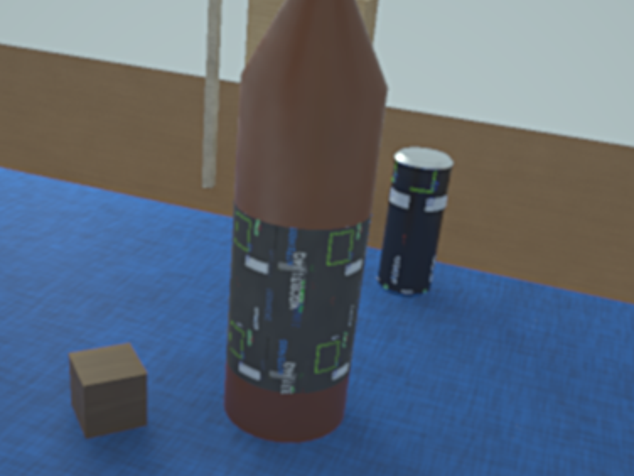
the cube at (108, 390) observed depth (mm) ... 482
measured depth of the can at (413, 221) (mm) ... 697
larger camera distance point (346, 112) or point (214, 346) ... point (214, 346)
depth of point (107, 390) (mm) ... 482
